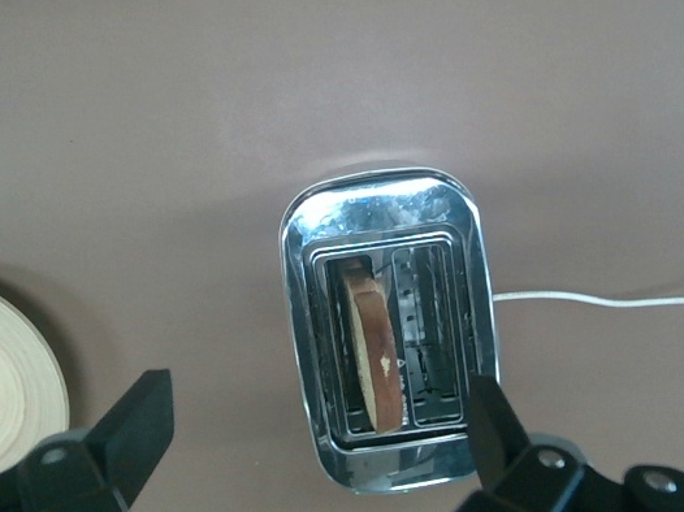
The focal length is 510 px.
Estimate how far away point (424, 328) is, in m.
0.387
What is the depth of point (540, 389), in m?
0.573
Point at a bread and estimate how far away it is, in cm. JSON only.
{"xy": [375, 348], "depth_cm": 32.5}
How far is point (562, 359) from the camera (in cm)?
57.0
